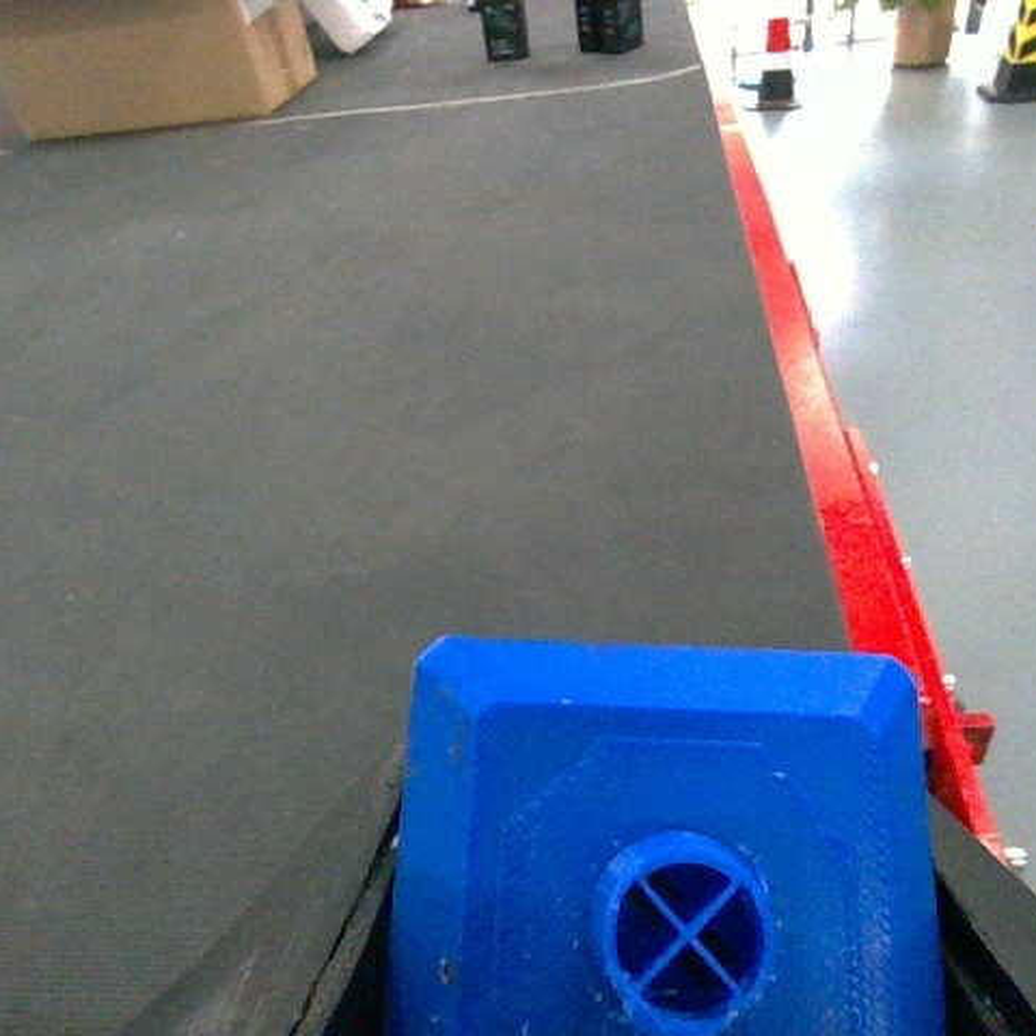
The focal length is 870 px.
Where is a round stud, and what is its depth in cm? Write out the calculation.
Position in the image: (672, 853)
Opposite edges: (592, 933), (771, 933)
Apparent size = 771 - 592 = 179 px
Actual size ~ 1.3 cm
Distance from the camera = focal length * actual size / apparent size = 870 * 1.3 / 179 = 6.3 cm
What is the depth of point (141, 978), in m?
0.330
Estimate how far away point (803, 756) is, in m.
0.068
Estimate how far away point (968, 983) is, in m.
0.065
